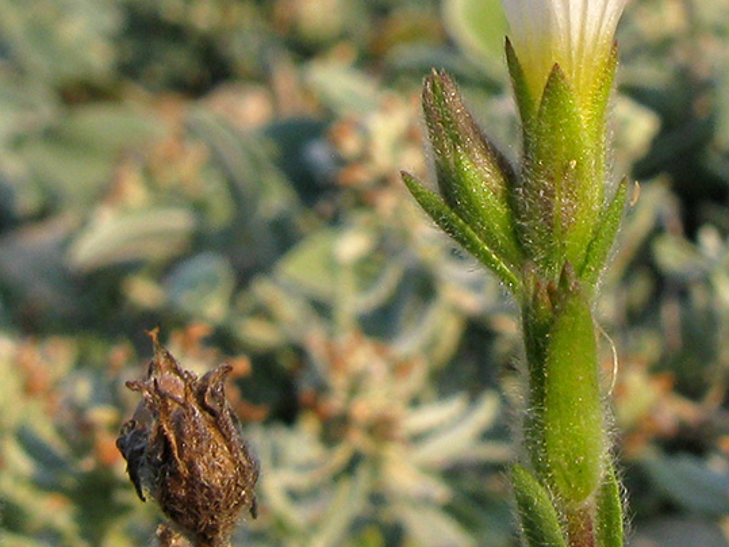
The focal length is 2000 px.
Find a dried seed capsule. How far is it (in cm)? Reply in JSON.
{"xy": [190, 451], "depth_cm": 9.9}
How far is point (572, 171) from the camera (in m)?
0.11
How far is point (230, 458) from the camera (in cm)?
10.0
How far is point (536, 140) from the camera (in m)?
0.11
